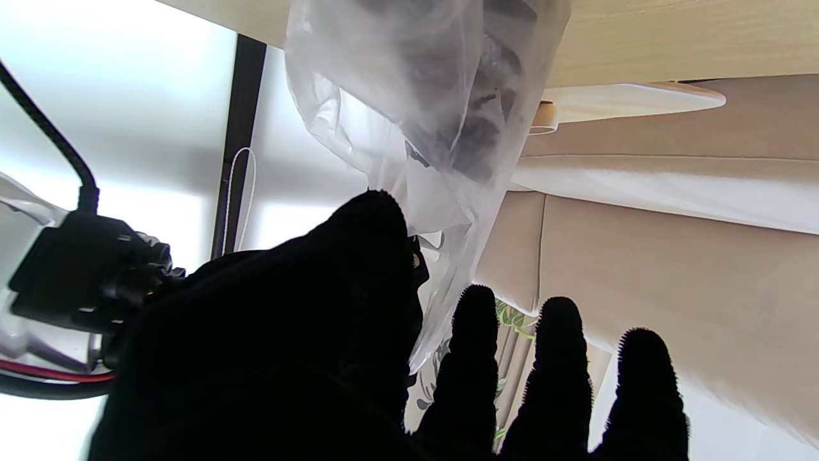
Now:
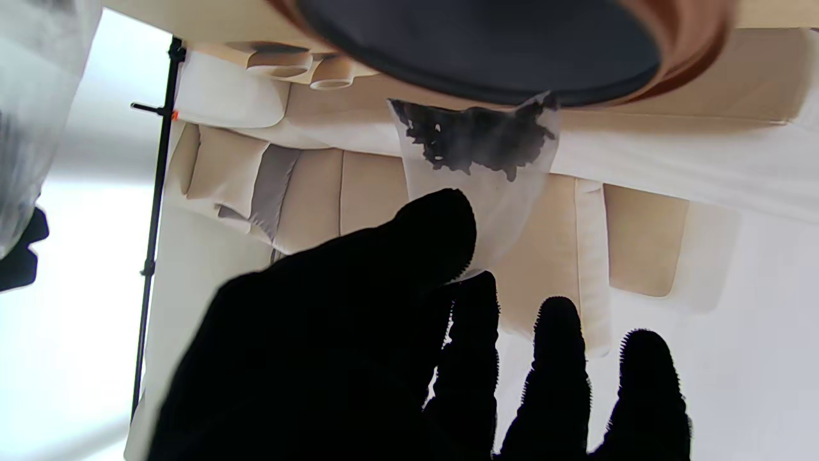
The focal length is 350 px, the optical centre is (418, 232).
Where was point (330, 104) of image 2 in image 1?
[540, 151]
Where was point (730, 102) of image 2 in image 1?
out of view
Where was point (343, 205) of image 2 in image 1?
[543, 250]
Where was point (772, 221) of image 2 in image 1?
out of view
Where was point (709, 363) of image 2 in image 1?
out of view
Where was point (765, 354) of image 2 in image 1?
out of view
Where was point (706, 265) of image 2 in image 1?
out of view
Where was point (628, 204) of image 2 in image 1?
out of view
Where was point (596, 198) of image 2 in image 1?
out of view
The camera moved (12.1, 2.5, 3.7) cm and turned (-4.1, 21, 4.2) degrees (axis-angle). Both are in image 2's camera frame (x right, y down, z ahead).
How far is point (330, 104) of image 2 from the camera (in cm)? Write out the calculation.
Match in image 1: (540, 151)
Lens distortion: small
Without the rotation = (540, 151) rotated by (4.1, -21, -4.2) degrees = (401, 125)
Shift in x = 401 − 330 = 71 px
Pixels from centre = 401 − 418 = -17 px
Depth = (focal length × move right − pixels from centre × move ahead) ÷ shift = (350 × 12.1 − (-17) × 3.7) ÷ 71 = (4235 − (-62.9)) ÷ 71 = 4297.9 ÷ 71 = 60.5 cm
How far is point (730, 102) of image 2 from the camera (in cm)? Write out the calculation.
Match in image 1: out of view, so can't triangulate
Depth ≈ 38.2 cm
